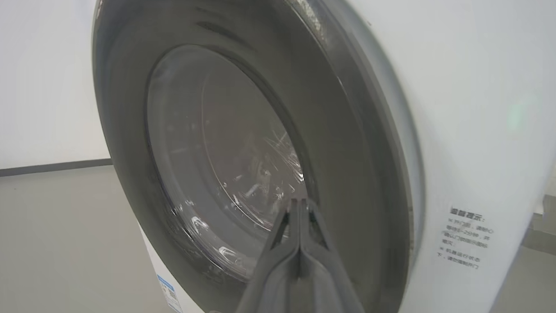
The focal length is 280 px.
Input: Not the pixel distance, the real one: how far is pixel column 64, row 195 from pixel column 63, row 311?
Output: Around 77.0 cm.
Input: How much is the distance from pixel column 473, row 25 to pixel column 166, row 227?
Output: 44.4 cm or so.
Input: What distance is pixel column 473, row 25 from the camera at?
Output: Looks like 13.8 cm.
